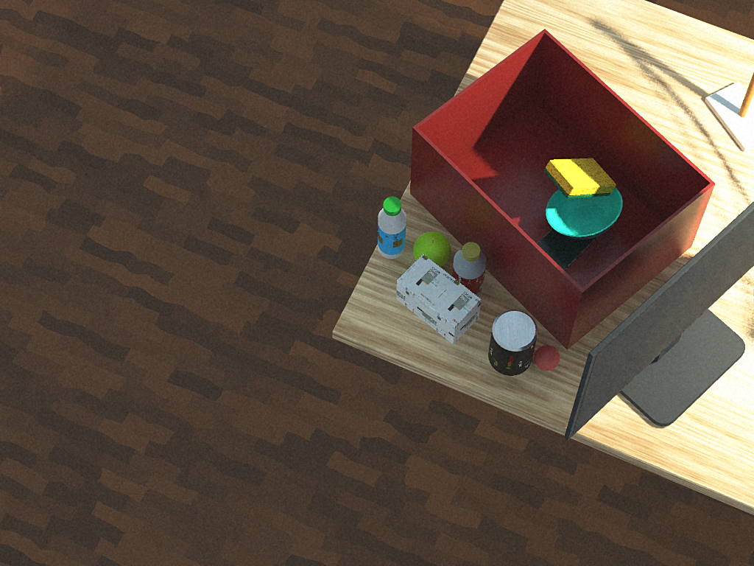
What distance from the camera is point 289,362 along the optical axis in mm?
3673

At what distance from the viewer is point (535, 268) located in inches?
103.14

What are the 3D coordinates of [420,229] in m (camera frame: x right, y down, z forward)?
(0.077, -0.093, 2.830)

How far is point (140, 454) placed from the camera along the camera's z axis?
3.58 meters

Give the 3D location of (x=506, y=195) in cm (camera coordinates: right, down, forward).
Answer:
(22.9, -15.4, 285.7)

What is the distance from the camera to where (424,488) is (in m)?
3.54

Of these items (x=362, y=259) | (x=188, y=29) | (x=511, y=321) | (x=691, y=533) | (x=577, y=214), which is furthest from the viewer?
(x=188, y=29)

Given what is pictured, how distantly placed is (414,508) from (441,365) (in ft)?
2.88

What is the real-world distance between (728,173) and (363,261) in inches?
44.43

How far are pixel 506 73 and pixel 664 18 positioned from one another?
1.432ft

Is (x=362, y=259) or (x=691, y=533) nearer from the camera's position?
(x=691, y=533)

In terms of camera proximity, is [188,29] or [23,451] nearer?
[23,451]

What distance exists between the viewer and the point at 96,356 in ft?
12.07

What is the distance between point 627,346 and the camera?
2.38 meters

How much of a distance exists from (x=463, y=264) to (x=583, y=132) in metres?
0.37

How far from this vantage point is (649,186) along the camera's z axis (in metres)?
2.79

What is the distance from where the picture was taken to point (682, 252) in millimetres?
2802
